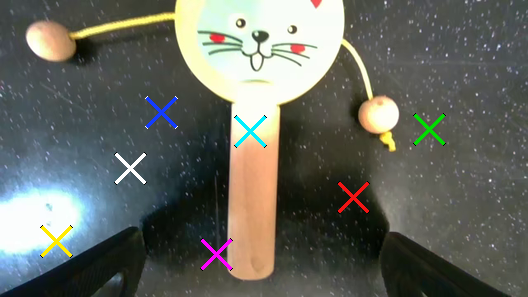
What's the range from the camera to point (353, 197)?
9.7 cm
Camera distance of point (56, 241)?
9.7 cm
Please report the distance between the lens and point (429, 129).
9.6 cm
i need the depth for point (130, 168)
9.5 cm
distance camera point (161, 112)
9.5 cm
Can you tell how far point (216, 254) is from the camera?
9.9 cm
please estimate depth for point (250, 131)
8.1 cm
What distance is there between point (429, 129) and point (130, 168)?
10.7 cm
